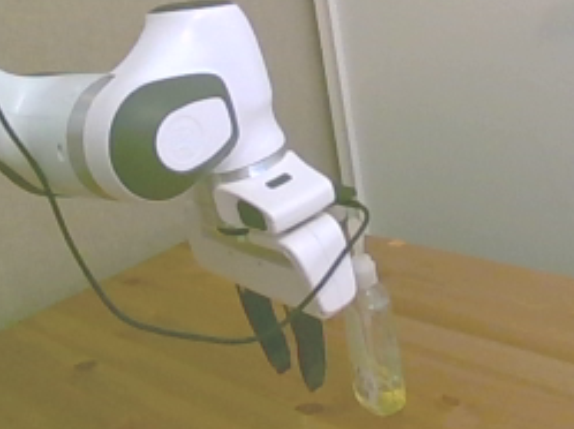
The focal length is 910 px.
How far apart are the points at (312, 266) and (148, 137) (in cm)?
16.4
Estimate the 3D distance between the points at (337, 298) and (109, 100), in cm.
23.2
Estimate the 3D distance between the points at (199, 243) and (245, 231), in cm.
10.9
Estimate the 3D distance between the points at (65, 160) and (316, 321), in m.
0.254
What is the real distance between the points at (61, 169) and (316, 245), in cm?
19.7
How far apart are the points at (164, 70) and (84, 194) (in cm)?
11.4
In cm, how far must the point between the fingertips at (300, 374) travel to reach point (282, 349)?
3.0
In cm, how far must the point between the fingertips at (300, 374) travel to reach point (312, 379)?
3.8
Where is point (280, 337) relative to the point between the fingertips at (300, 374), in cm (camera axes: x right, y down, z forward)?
-2.0, -3.0, 1.2
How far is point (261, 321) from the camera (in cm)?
81.8
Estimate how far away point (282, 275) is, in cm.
73.6
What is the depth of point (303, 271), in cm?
69.8
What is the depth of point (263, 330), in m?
0.821
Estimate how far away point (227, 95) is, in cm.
67.6
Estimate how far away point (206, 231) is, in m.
0.820
